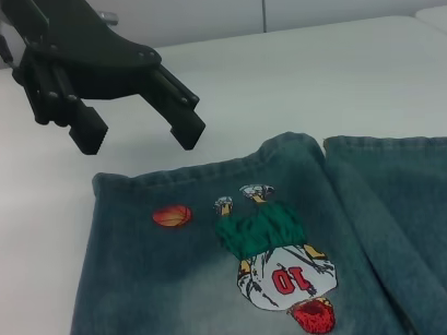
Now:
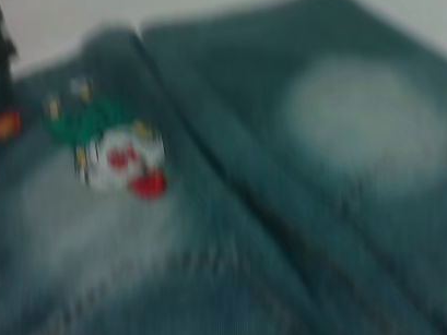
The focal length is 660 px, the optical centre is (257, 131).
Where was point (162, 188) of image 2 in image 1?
[329, 326]
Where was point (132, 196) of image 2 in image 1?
[295, 328]
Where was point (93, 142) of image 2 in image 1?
[260, 257]
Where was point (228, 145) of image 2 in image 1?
[415, 295]
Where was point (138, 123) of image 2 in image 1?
[311, 247]
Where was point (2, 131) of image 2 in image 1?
[170, 221]
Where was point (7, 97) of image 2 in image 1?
[177, 184]
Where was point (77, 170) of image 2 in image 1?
[239, 282]
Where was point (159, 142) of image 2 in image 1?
[332, 272]
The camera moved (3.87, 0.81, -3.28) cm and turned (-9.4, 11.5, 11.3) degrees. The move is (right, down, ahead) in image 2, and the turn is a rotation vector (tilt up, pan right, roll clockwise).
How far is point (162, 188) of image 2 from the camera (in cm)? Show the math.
In image 1: (329, 326)
Lens distortion: small
Corrected for the turn = (329, 326) rotated by (9.4, -11.5, -11.3) degrees = (221, 208)
Disparity in x = 221 - 162 = 59 px
Pixels from centre = 221 - 257 = -36 px
Depth = (focal length * move right - pixels from centre * move ahead) / disparity = (660 * 3.87 - (-36) * (-3.28)) / 59 = (2554.2 - 118.08) / 59 = 2436.12 / 59 = 41.3 cm
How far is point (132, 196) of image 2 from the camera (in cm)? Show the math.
In image 1: (295, 328)
Lens distortion: small
Corrected for the turn = (295, 328) rotated by (9.4, -11.5, -11.3) degrees = (190, 217)
Disparity in x = 190 - 132 = 58 px
Pixels from centre = 190 - 257 = -67 px
Depth = (focal length * move right - pixels from centre * move ahead) / disparity = (660 * 3.87 - (-67) * (-3.28)) / 58 = (2554.2 - 219.76) / 58 = 2334.44 / 58 = 40.2 cm
